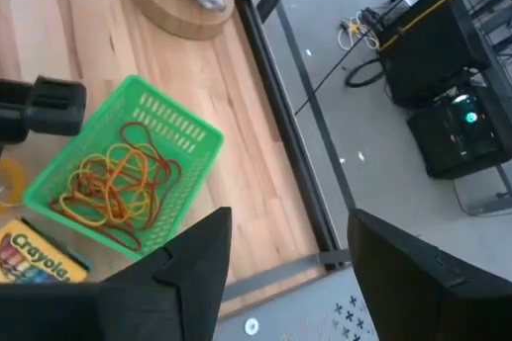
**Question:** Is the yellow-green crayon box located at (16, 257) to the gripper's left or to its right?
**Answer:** My answer: left.

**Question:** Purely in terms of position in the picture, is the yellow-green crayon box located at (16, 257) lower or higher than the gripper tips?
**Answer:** In the picture, the yellow-green crayon box located at (16, 257) appears lower than the gripper tips.

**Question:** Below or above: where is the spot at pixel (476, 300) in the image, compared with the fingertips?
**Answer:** In the image, the spot at pixel (476, 300) is below the fingertips.

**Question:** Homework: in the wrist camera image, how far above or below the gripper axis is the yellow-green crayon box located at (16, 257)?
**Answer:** Just 9.5 centimeters down.

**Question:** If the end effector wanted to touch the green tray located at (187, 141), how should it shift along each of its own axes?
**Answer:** Shift 10.0 centimeters to the left, 4.7 centimeters down and 25.1 centimeters forward.

